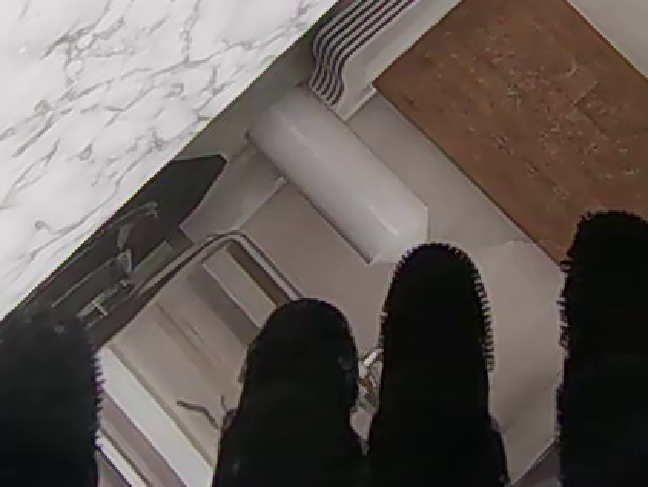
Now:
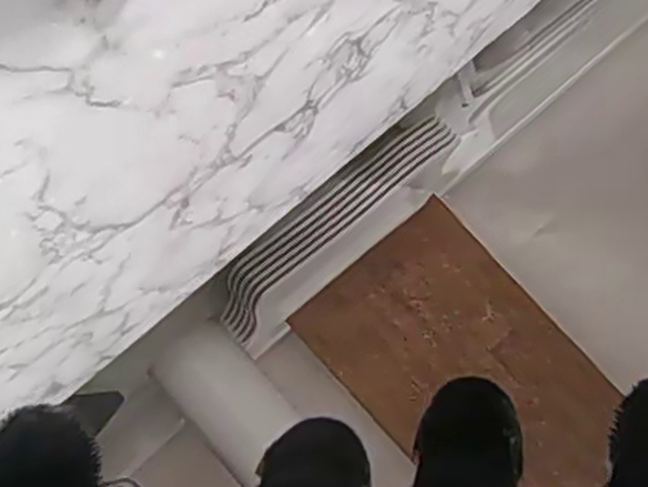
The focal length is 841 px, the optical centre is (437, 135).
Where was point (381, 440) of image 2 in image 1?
[474, 195]
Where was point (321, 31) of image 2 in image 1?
out of view
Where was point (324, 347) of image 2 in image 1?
[412, 108]
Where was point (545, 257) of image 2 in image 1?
[634, 9]
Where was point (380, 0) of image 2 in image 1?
out of view
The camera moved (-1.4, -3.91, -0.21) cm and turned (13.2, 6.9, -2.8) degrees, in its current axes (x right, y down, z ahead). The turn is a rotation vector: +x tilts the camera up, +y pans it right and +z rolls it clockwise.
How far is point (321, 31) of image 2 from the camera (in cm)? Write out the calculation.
Match in image 1: out of view, so can't triangulate
Depth by eye ~ 34.9 cm
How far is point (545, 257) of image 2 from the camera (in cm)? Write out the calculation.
Match in image 1: (634, 9)
Lens distortion: small
Corrected for the turn = (634, 9) rotated by (-13.2, -6.9, 2.8) degrees = (529, 212)
Parallax in y = 212 - 257 = -45 px
Pixels from centre = 212 - 135 = 77 px
Depth = (focal length * move down - pixels from centre * move ahead) / parallax = (841 * (-3.91) - 77 * (-0.21)) / (-45) = (-3288.31 - (-16.17)) / (-45) = -3272.14 / (-45) = 72.7 cm
